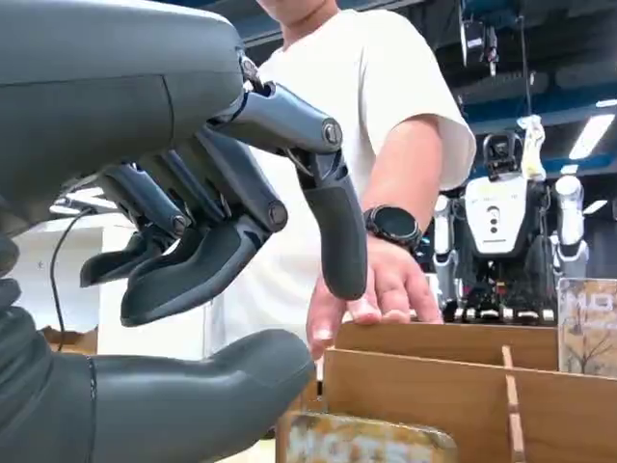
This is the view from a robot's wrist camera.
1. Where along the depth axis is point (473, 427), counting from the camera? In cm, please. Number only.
20
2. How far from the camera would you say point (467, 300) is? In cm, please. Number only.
174
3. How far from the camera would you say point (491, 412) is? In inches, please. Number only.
8
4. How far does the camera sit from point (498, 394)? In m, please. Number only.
0.20
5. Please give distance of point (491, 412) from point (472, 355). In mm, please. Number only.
40
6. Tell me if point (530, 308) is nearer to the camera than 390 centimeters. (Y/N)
Y
